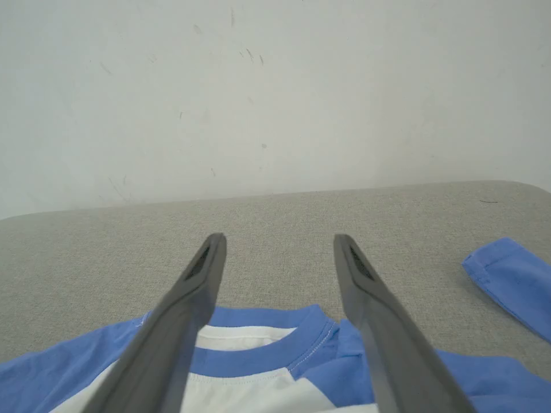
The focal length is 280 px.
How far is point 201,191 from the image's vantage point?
65.3 cm

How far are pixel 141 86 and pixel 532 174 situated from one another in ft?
2.487

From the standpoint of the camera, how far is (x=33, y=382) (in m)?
0.230

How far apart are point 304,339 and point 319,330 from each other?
0.014 m

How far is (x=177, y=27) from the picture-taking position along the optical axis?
468 millimetres

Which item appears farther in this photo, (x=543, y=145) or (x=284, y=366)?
(x=543, y=145)

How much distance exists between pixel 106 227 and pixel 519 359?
0.516 m

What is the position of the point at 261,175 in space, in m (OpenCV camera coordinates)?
(-0.031, -0.066, 0.603)

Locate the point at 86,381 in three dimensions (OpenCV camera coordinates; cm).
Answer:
(-15.1, 14.0, 22.2)

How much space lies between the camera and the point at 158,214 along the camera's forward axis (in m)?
0.468

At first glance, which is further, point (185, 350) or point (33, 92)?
point (33, 92)

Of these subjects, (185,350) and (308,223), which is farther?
(308,223)

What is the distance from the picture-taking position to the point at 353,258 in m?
0.095

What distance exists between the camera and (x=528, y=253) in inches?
10.35

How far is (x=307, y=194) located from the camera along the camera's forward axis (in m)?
0.456

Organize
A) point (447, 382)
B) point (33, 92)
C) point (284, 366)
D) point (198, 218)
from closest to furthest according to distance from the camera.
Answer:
1. point (447, 382)
2. point (284, 366)
3. point (198, 218)
4. point (33, 92)

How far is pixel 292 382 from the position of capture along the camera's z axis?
0.196 metres

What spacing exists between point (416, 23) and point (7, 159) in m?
0.940

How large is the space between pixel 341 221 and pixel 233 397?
233mm

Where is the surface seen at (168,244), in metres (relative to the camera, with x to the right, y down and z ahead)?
(-0.140, 0.050, 0.371)

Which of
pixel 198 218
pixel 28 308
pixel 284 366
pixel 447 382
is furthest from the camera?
pixel 198 218

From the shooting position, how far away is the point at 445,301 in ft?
0.790

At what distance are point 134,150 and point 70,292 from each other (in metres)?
0.382
